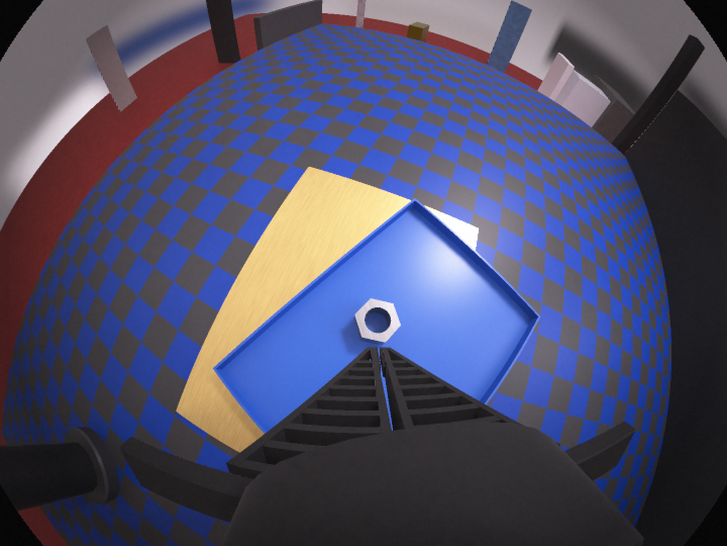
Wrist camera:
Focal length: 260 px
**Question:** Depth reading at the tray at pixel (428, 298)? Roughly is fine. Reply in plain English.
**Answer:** About 230 millimetres.

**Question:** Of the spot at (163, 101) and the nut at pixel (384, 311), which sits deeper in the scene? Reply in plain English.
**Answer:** I'd go with the spot at (163, 101).

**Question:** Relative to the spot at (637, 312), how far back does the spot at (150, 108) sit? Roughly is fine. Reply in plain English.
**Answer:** 1224 millimetres behind.

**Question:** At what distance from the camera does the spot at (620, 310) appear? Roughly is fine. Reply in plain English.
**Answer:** It's about 252 millimetres away.

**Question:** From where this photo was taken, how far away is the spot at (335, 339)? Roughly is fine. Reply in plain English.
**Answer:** It's about 209 millimetres away.

